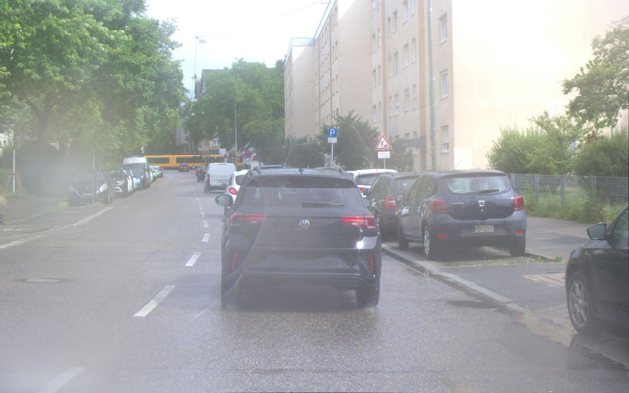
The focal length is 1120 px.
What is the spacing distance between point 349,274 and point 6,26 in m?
25.9

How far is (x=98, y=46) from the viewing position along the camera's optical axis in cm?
3636

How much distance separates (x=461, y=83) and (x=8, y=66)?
972 inches

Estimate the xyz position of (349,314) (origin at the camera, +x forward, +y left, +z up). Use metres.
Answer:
(11.64, -0.38, -1.25)

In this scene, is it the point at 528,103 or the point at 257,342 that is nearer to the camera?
the point at 257,342

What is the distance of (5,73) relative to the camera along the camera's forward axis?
33219mm

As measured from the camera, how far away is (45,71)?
114ft

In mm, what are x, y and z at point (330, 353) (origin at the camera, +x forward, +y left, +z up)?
(9541, -155, -1361)

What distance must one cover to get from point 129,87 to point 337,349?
165 feet

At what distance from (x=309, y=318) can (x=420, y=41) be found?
57.1 meters

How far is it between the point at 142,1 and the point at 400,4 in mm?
21571

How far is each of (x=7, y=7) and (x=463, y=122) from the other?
84.0ft

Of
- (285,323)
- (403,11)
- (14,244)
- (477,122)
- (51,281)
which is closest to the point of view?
(285,323)

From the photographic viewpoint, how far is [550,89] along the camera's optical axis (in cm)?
5385

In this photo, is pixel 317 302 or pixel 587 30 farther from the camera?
pixel 587 30

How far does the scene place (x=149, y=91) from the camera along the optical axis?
59230mm

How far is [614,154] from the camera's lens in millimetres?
30465

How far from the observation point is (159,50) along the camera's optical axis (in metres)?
62.7

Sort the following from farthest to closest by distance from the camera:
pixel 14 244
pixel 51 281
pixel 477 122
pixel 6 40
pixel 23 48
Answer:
1. pixel 477 122
2. pixel 23 48
3. pixel 6 40
4. pixel 14 244
5. pixel 51 281

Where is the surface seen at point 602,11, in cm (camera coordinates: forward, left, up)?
(5382, -1391, 862)

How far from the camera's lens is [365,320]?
37.8ft

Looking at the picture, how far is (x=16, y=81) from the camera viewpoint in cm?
3602

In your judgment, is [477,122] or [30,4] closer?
[30,4]
